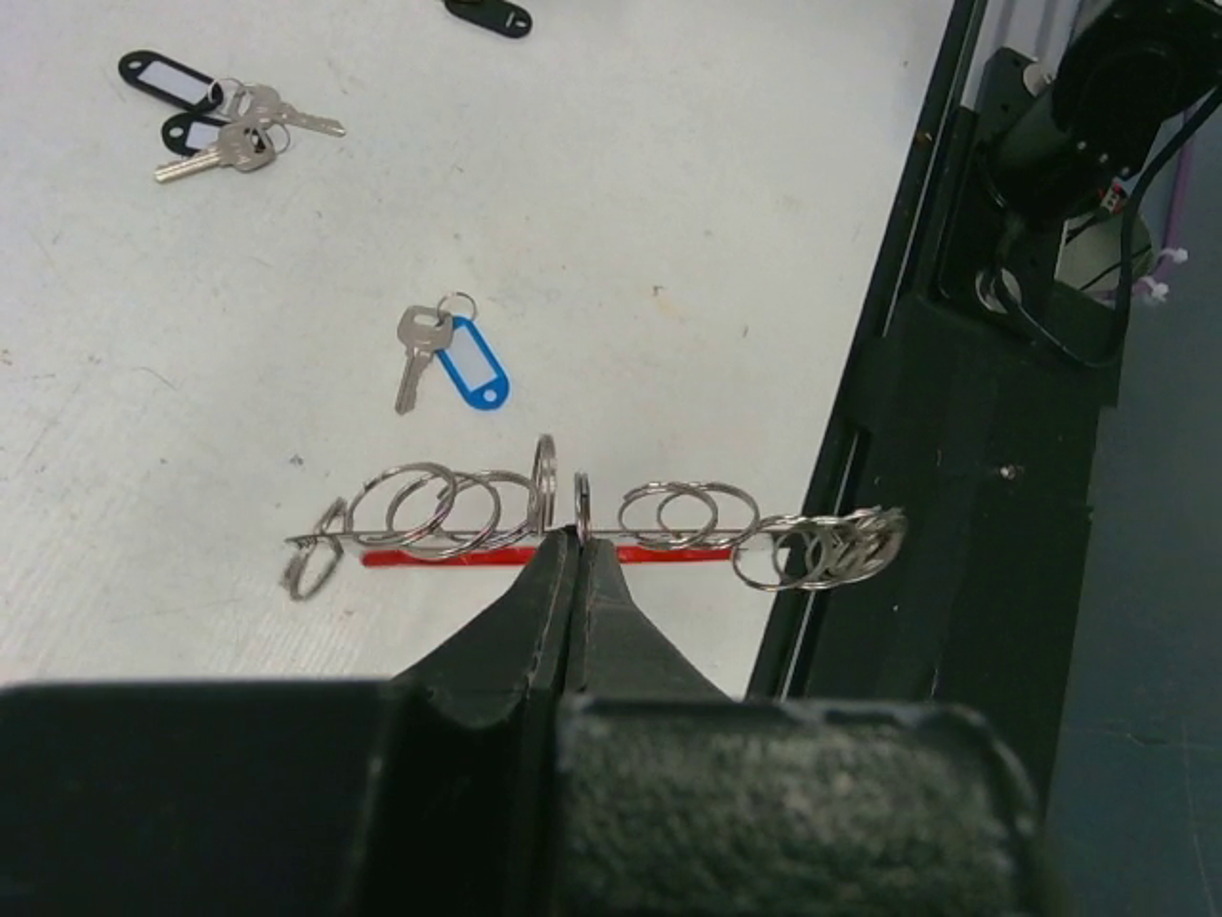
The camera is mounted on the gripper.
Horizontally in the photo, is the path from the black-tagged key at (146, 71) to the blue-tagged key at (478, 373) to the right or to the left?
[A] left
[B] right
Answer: B
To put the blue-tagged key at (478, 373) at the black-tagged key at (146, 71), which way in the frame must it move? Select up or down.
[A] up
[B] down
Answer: A
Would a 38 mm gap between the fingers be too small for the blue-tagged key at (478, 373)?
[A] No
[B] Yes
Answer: A
